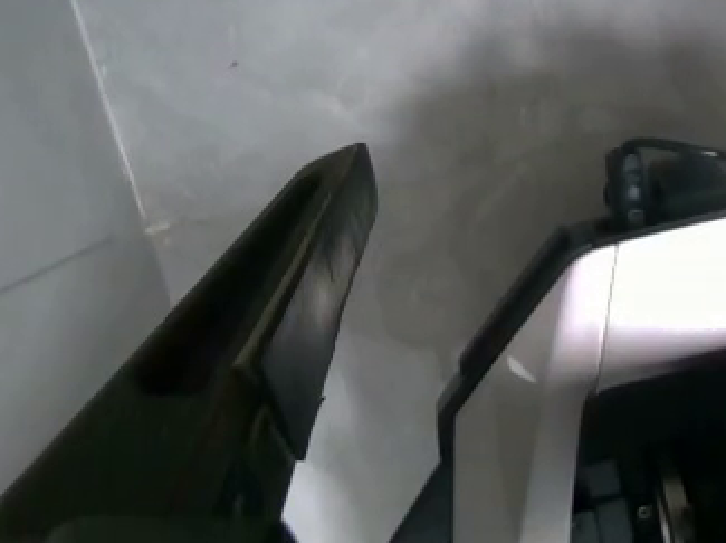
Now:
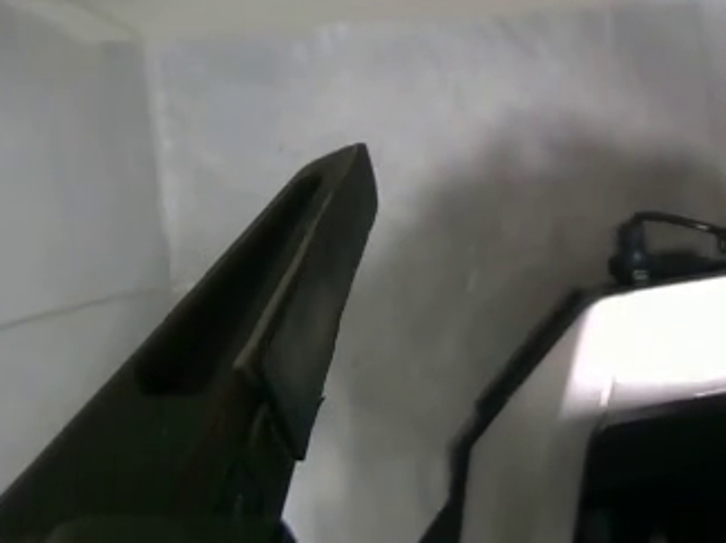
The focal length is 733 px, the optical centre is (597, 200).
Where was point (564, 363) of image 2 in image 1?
[549, 325]
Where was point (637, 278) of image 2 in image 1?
[632, 220]
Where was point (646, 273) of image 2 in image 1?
[643, 214]
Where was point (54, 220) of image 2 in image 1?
out of view
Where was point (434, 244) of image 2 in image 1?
[418, 160]
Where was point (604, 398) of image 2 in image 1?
[597, 361]
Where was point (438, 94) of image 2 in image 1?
out of view
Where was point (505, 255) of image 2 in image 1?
[500, 166]
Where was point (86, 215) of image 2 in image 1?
[1, 179]
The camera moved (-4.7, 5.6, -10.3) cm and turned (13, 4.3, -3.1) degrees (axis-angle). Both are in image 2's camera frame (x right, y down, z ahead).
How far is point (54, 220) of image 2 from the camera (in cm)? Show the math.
Match in image 1: out of view, so can't triangulate
Depth by eye ≈ 50.3 cm
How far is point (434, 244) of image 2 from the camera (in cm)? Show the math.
Match in image 1: (418, 160)
Lens distortion: small
Corrected for the turn = (418, 160) rotated by (-13, -4.3, 3.1) degrees = (354, 317)
Parallax in x = 354 - 434 = -80 px
Pixels from centre = 354 - 597 = -243 px
Depth = (focal length × move right - pixels from centre × move ahead) / parallax = (733 × (-4.7) - (-243) × (-10.3)) / (-80) = (-3445.1 - 2502.9) / (-80) = -5948 / (-80) = 74.3 cm
